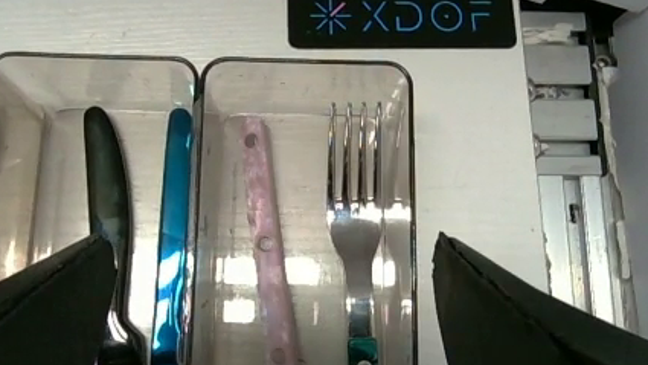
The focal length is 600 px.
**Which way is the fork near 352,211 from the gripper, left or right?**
right

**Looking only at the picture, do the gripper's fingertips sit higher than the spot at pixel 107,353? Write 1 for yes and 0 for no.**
1

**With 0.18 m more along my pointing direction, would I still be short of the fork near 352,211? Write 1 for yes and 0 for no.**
0

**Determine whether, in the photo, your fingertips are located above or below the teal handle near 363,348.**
above

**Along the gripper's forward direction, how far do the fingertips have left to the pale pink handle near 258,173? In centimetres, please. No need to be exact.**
9 cm

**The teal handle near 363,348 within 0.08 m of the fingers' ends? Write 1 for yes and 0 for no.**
0

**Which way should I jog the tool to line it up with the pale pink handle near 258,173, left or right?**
left

